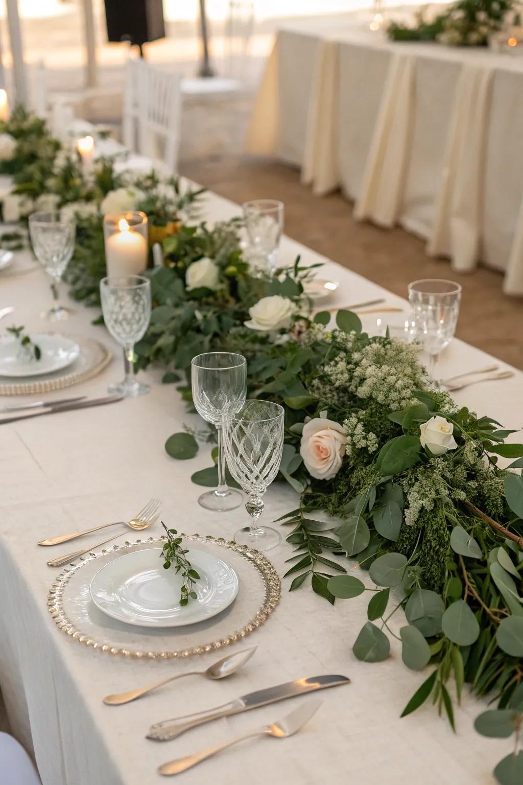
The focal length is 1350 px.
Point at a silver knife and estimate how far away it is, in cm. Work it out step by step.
Pixel: (244, 704)
Edges: (146, 736), (344, 676)
Apparent size = √((344 − 146)² + (736 − 676)²) = 207 px
Actual size ≈ 25.4 cm
Depth = focal length × actual size ÷ apparent size = 1350 × 25.4 ÷ 207 = 165.7 cm
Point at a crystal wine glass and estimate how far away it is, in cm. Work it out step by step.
Pixel: (209, 405)
Edges: (217, 351), (220, 510)
Apparent size = √((220 − 217)² + (510 − 351)²) = 159 px
Actual size ≈ 24.5 cm
Depth = focal length × actual size ÷ apparent size = 1350 × 24.5 ÷ 159 = 208.0 cm
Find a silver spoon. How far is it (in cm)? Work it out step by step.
Pixel: (267, 730)
Edges: (159, 772), (321, 703)
Apparent size = √((321 − 159)² + (772 − 703)²) = 176 px
Actual size ≈ 21.2 cm
Depth = focal length × actual size ÷ apparent size = 1350 × 21.2 ÷ 176 = 162.6 cm
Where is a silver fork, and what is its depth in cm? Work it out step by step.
Pixel: (133, 524)
Edges: (38, 544), (156, 511)
Apparent size = √((156 − 38)² + (544 − 511)²) = 123 px
Actual size ≈ 18.8 cm
Depth = focal length × actual size ÷ apparent size = 1350 × 18.8 ÷ 123 = 206.3 cm
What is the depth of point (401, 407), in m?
2.040
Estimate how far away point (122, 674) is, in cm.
173.1
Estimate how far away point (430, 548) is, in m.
1.825
